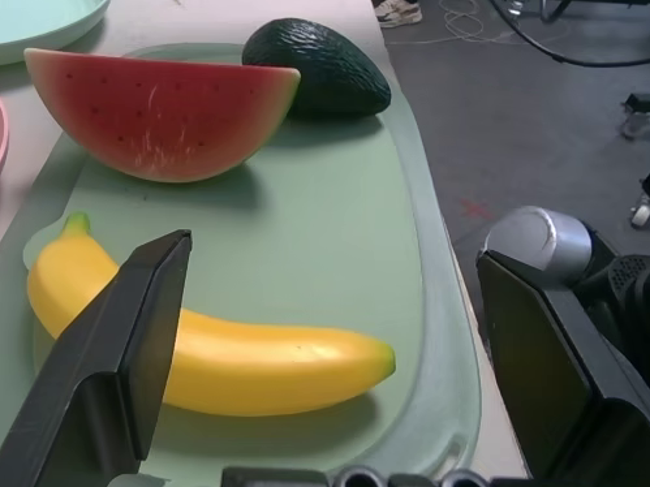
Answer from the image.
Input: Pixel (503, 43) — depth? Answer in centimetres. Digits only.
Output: 194.0
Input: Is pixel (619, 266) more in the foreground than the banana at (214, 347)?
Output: No
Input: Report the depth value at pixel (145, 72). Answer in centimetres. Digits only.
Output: 24.0
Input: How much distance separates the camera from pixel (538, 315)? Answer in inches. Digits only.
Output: 3.9
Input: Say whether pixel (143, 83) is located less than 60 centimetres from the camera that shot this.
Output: Yes
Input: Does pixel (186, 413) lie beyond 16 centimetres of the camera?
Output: Yes
